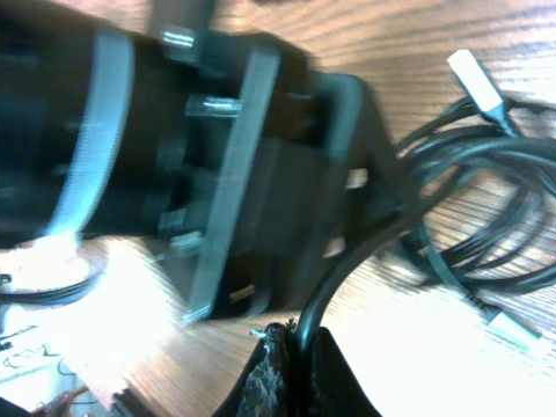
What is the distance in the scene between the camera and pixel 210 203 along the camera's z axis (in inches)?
3.32

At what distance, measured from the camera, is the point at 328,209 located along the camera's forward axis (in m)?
0.096

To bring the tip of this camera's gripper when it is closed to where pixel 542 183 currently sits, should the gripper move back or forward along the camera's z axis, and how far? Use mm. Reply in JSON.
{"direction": "forward", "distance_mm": 91}

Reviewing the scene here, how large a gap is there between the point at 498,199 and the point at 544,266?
0.155ft

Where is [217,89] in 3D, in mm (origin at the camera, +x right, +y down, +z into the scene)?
(-13, -27, 85)

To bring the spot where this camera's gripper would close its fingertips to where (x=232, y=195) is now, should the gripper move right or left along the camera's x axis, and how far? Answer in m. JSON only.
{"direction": "left", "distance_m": 0.017}

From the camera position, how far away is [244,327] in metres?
0.367

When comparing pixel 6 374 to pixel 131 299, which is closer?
pixel 131 299

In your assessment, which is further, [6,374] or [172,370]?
[6,374]

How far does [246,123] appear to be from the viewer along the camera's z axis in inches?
3.03

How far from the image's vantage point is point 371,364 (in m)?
0.282

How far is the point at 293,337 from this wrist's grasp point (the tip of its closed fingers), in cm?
1.3

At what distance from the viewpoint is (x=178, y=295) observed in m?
0.092

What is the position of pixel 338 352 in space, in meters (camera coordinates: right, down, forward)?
(0.013, 0.030, 0.076)

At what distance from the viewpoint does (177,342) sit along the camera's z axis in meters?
0.433

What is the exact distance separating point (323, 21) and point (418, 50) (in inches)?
3.60

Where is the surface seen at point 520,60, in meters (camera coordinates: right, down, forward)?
(0.149, -0.091, 0.217)

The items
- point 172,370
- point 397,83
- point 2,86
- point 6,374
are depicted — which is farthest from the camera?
point 6,374

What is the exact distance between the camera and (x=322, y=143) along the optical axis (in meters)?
0.093

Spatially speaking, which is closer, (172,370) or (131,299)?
(172,370)

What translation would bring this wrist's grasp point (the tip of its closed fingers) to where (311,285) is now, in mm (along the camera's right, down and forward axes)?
(2, -13, 7)

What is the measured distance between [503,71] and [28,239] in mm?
257

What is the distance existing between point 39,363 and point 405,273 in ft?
9.956

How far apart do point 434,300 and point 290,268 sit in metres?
0.194

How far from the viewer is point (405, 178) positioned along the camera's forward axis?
0.132m

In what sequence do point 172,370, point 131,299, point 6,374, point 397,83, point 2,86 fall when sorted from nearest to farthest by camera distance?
point 2,86 → point 397,83 → point 172,370 → point 131,299 → point 6,374

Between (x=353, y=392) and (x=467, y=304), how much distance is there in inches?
8.33
